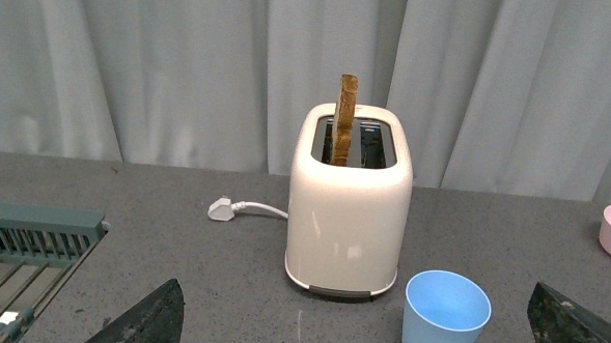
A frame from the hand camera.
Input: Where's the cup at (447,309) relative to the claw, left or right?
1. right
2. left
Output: 1
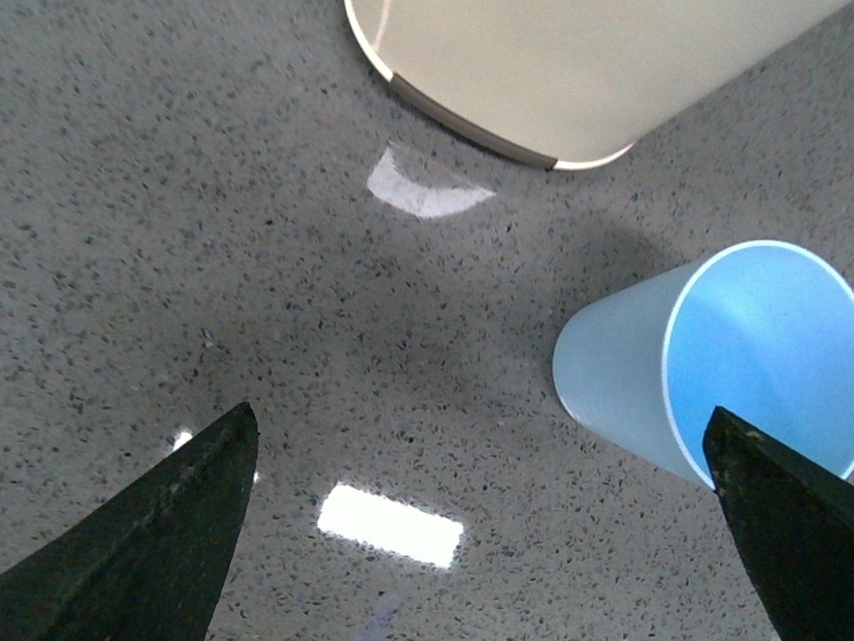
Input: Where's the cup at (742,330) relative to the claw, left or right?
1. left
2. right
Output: 2
